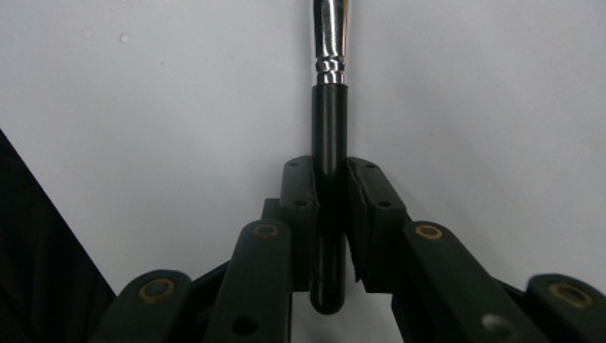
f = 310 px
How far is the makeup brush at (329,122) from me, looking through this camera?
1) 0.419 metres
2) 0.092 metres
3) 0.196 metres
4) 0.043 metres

2)

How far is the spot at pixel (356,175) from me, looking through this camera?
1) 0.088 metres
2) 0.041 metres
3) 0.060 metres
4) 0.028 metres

1)

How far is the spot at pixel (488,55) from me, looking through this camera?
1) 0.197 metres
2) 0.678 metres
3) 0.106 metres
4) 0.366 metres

3)

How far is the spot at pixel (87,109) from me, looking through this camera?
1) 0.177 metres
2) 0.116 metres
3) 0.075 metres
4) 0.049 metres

2)

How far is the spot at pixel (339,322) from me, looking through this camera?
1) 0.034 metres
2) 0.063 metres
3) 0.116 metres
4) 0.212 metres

3)

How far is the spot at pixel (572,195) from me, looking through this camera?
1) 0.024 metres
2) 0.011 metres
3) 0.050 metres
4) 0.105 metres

4)

